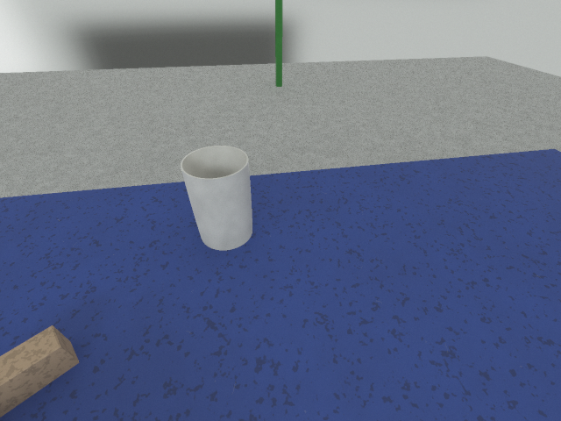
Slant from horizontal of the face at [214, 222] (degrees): 89 degrees
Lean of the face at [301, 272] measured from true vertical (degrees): 90 degrees
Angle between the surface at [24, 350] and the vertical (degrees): 90 degrees
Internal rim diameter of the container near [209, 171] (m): 0.06 m
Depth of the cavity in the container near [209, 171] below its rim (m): 0.08 m
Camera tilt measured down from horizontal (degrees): 40 degrees
